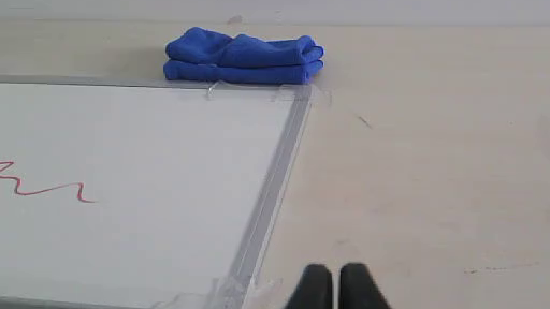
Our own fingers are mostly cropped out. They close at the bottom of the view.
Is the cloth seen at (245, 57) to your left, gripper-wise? yes
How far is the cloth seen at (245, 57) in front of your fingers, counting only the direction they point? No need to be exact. Estimated 43 centimetres.
